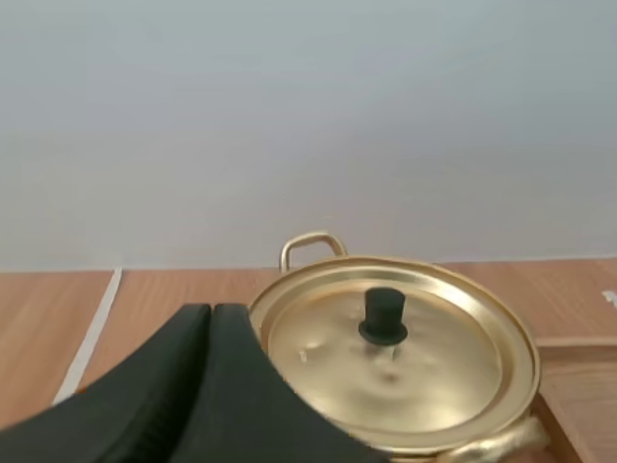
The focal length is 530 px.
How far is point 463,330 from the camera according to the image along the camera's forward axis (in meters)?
0.330

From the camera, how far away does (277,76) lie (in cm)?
43.9

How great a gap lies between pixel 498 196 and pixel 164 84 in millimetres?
320

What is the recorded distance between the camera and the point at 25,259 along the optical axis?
19.87 inches

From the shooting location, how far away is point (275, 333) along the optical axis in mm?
330

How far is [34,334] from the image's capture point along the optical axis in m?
0.427

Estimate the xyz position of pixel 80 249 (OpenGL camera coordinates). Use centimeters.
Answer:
(-22.2, -1.8, -50.4)

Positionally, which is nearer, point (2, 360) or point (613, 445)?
point (613, 445)

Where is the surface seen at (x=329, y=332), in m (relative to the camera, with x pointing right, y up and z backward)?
(0.012, -0.059, -0.322)

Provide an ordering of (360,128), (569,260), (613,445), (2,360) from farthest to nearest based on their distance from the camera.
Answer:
(569,260) > (360,128) > (2,360) > (613,445)

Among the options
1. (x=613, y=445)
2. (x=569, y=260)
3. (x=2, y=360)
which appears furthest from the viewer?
(x=569, y=260)

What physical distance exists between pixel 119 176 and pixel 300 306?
0.741ft

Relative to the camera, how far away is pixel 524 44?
442 mm

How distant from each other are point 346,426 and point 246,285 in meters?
0.252

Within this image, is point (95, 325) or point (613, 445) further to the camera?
point (95, 325)

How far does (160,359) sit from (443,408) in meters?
0.215

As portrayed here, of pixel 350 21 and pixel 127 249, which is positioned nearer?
pixel 350 21

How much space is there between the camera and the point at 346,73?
442 millimetres

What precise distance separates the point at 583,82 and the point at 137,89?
381 mm

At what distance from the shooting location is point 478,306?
0.350 metres

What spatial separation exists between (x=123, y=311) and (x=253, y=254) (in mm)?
132

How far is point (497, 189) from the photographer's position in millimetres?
505

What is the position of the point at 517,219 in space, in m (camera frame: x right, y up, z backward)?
(0.199, 0.012, -0.521)
